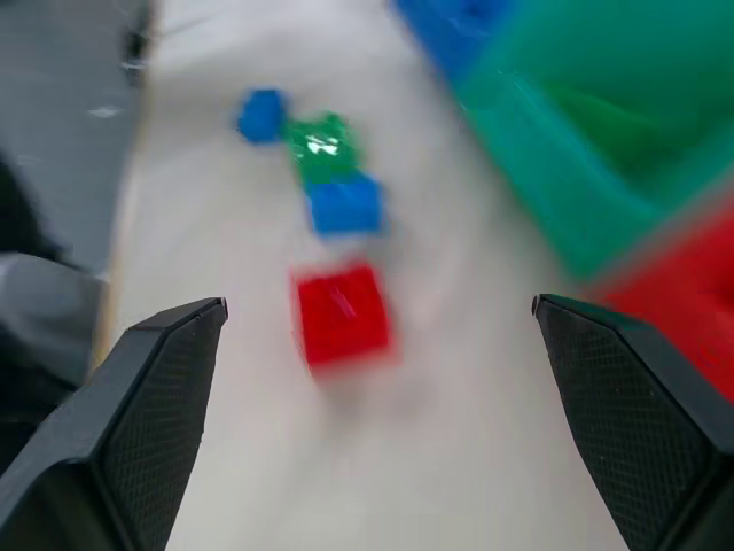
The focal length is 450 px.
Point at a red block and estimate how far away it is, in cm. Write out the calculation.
Pixel: (342, 316)
Edge pixels: (329, 274), (354, 362)
Span in the image = sqrt((354 - 329)^2 + (362 - 274)^2) = 91 px
True span ≈ 3.3 cm
Depth = focal length * true span / span in the image = 450 * 3.3 / 91 = 16.3 cm
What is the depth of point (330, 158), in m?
0.213
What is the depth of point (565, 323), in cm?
9.0
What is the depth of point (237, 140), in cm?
26.2
